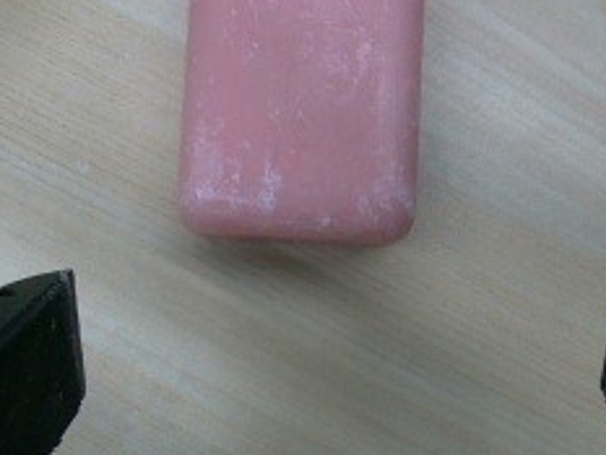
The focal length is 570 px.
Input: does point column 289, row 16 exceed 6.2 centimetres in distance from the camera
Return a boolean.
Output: True
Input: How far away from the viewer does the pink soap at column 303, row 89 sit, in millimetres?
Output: 121
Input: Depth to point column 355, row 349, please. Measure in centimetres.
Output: 14.8
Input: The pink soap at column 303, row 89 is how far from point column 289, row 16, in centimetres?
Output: 1.6
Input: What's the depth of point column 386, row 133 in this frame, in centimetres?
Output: 12.0
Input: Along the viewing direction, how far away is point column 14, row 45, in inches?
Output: 6.0
